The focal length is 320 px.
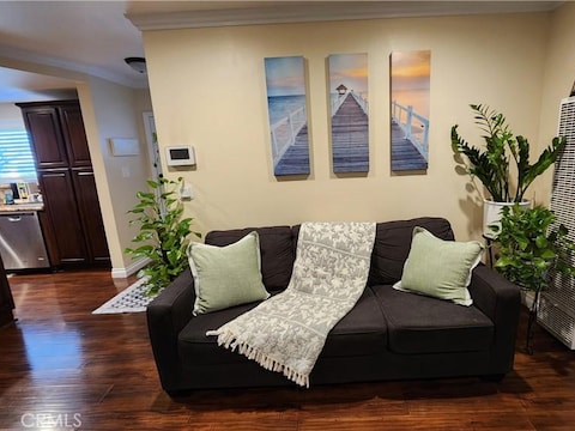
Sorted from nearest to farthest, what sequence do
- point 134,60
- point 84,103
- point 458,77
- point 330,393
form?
point 330,393 < point 458,77 < point 134,60 < point 84,103

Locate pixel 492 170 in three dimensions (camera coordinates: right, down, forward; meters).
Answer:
(1.56, -0.34, 2.26)

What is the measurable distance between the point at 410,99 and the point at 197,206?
193 cm

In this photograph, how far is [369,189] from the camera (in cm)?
260

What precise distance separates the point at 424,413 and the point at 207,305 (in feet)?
4.68

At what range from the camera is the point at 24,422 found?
6.74ft

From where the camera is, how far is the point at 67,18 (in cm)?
256

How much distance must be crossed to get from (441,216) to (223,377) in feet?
6.64

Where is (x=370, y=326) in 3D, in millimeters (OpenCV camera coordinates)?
(488, 640, 1810)

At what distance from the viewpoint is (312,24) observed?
241cm

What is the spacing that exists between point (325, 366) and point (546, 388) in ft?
4.32

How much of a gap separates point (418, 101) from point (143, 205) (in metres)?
2.24

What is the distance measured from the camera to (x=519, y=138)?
81.5 inches

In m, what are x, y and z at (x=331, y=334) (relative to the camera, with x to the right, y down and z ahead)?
(0.26, 0.68, 1.81)

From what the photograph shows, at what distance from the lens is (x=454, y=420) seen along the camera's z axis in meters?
1.61

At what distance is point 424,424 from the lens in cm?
162

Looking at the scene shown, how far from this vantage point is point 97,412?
2033 mm

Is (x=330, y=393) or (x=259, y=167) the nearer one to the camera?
(x=330, y=393)

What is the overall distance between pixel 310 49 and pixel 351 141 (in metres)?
0.76

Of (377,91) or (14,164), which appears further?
(14,164)

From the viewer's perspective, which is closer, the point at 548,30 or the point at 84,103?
the point at 548,30

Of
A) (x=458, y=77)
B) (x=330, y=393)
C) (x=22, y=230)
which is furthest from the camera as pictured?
(x=22, y=230)

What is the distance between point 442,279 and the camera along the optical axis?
1.97 metres
